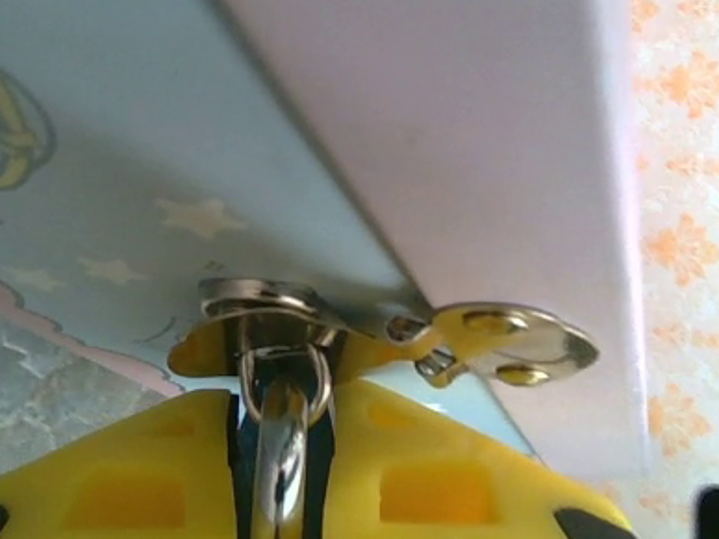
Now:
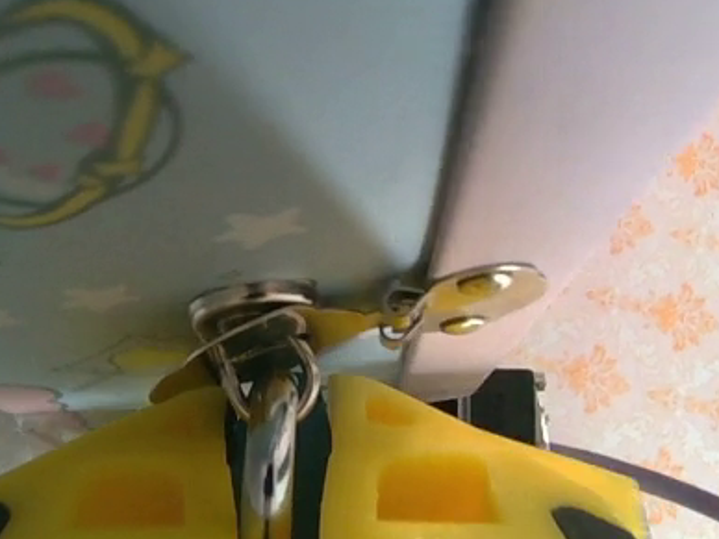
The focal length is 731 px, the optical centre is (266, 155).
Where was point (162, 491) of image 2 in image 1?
on the gripper
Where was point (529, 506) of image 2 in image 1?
on the gripper
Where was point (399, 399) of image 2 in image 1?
moved
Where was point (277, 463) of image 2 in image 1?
moved
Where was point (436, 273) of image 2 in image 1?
moved
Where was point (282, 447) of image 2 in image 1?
moved
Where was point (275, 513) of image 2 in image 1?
moved
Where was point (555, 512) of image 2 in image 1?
on the gripper
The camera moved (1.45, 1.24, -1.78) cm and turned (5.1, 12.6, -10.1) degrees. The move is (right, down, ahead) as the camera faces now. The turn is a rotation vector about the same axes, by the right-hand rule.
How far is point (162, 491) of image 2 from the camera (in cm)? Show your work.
In image 1: it moves with the camera, so can't triangulate
Estimated depth ≈ 6.8 cm
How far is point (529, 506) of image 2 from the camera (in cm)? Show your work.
In image 1: it moves with the camera, so can't triangulate
Estimated depth ≈ 6.3 cm
